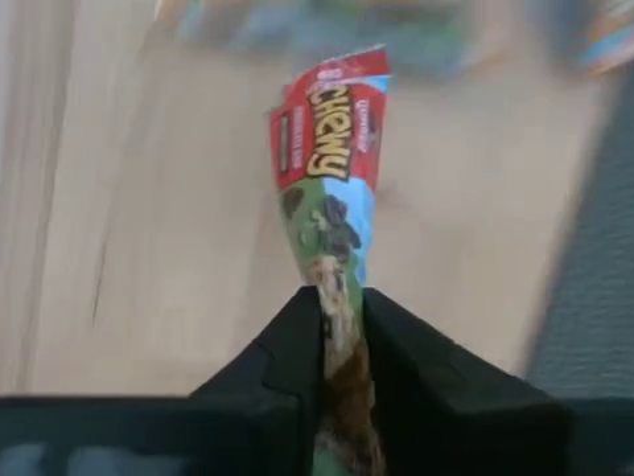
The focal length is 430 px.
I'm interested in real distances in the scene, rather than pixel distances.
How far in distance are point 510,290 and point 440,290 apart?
36mm

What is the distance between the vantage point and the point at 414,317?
88 millimetres

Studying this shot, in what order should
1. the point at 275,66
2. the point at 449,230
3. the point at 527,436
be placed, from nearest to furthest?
the point at 527,436 < the point at 275,66 < the point at 449,230

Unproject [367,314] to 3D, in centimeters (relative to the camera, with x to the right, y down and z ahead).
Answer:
(1.1, 1.6, 9.2)

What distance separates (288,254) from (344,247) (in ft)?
0.34

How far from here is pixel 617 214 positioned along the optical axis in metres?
0.21

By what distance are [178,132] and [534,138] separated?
0.16 metres

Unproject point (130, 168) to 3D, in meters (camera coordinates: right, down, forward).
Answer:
(-0.082, -0.030, 0.181)

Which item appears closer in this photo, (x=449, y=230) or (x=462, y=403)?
(x=462, y=403)

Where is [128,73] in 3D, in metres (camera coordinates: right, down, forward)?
(-0.079, -0.069, 0.173)

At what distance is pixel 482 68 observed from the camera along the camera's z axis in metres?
0.19

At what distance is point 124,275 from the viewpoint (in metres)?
0.19

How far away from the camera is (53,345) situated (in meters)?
0.19

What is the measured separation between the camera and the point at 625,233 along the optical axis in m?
0.22

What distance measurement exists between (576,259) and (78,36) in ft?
0.82

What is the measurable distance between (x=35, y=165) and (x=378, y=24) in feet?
0.52

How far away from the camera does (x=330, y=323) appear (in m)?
0.09

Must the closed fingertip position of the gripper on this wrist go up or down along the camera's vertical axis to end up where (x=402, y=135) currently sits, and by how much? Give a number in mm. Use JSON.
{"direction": "up", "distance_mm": 64}

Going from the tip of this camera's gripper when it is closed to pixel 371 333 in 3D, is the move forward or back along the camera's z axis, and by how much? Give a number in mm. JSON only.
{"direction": "back", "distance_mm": 21}

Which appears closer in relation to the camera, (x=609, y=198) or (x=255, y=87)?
(x=255, y=87)

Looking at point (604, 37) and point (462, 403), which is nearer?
point (462, 403)

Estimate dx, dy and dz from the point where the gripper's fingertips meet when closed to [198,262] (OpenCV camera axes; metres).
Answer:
(-0.058, -0.006, 0.083)

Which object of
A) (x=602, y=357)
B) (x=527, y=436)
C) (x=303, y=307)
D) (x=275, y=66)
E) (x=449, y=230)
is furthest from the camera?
(x=602, y=357)

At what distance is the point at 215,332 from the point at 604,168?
0.657 feet

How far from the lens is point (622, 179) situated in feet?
0.69

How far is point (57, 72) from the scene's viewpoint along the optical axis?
16.9 centimetres

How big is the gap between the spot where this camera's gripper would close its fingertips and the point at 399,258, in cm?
10.2
